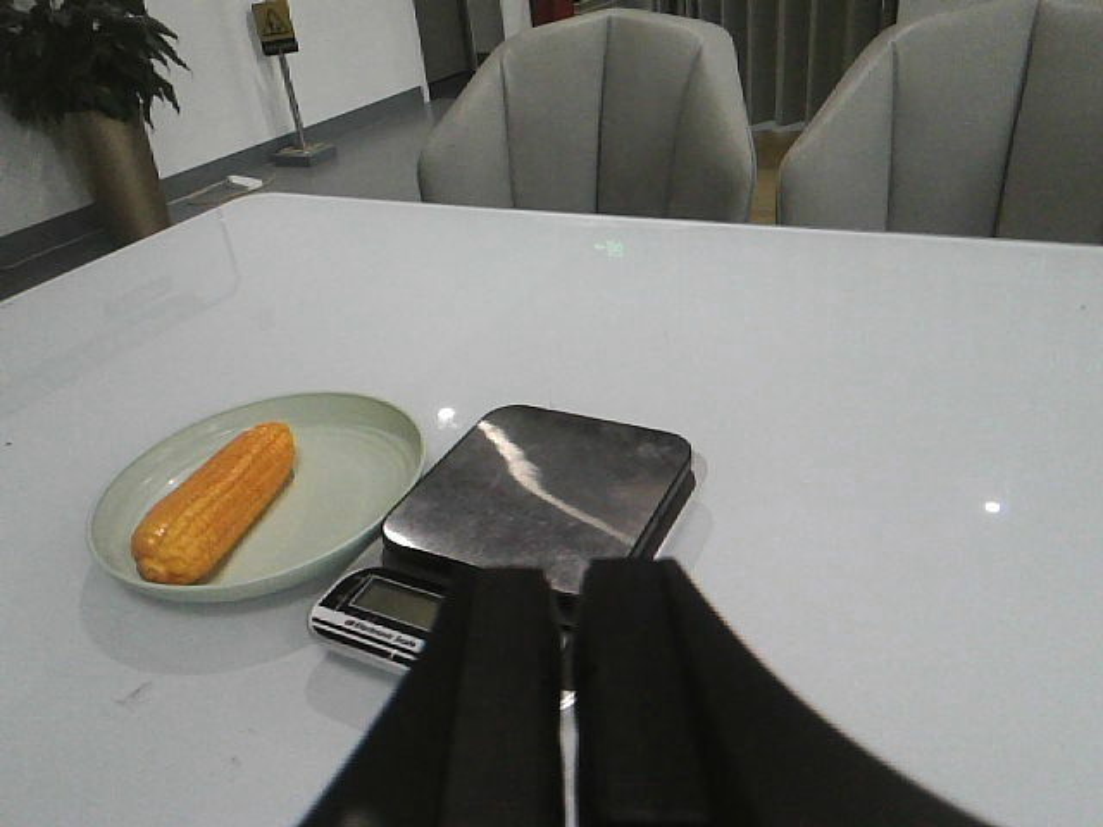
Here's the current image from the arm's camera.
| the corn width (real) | 1.8 inches |
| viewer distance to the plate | 22.4 inches |
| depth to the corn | 18.1 inches |
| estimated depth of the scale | 18.1 inches |
